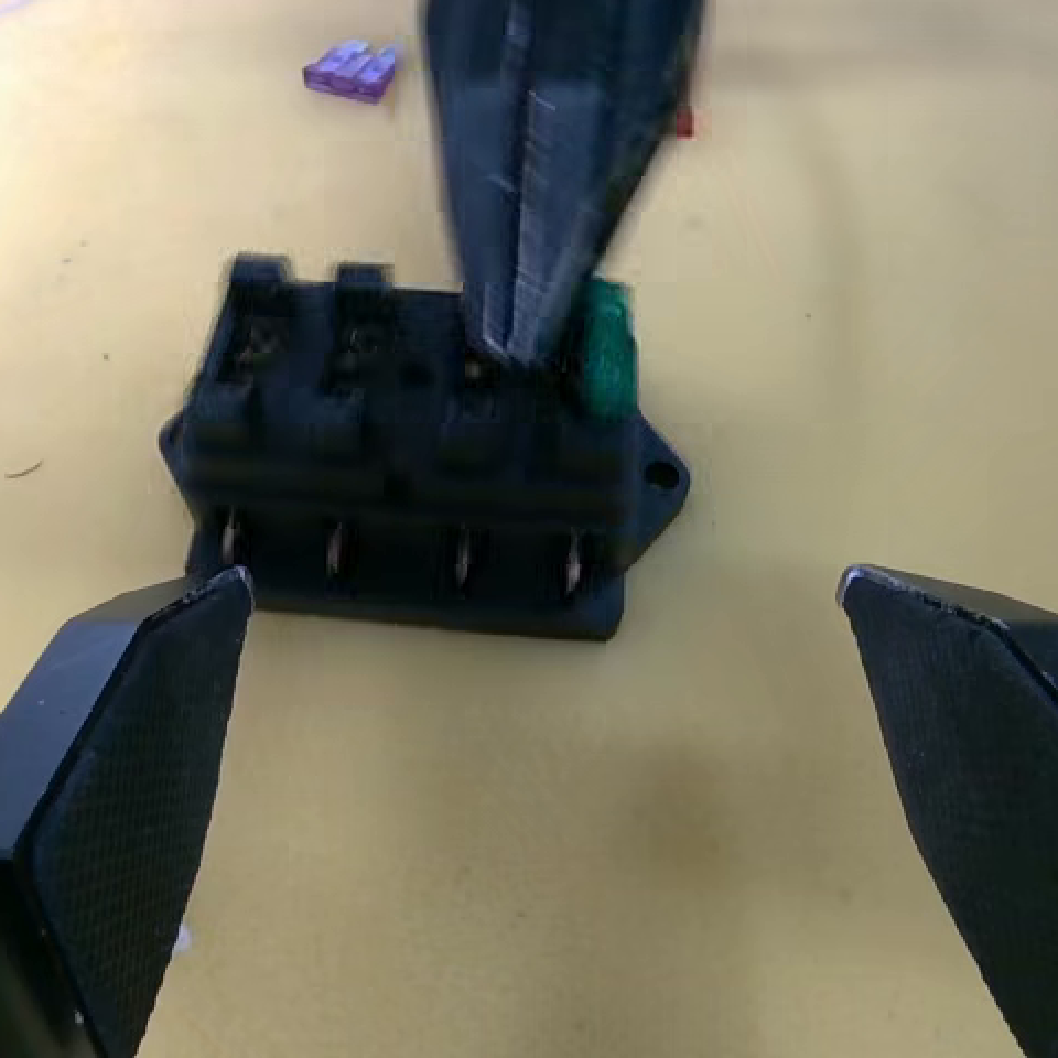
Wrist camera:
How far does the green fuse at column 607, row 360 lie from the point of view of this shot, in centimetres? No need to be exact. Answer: It's about 11 centimetres away.
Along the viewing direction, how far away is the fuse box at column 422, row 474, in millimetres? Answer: 114 millimetres from the camera.
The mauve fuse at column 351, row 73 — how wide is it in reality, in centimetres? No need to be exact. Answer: Roughly 2 centimetres.
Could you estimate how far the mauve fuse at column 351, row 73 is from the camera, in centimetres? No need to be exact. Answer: Looks like 19 centimetres.
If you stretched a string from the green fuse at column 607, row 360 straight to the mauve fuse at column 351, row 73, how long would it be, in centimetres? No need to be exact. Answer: Close to 12 centimetres.
